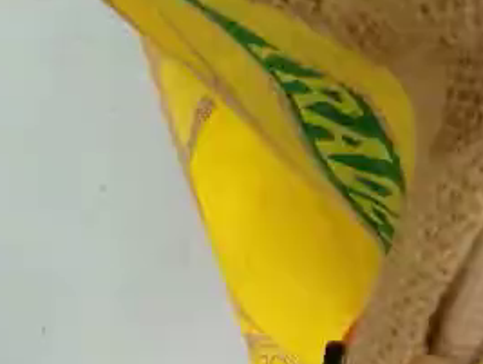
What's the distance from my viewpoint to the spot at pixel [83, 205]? I'd estimate 37.8 cm.
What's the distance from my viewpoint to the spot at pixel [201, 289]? I'd estimate 37.0 cm.
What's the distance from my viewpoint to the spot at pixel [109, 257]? I'd estimate 38.2 cm.
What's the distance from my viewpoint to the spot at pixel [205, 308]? I'd estimate 37.3 cm.
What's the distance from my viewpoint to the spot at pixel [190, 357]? I'd estimate 38.5 cm.
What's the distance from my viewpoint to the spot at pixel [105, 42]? I'd estimate 34.9 cm.
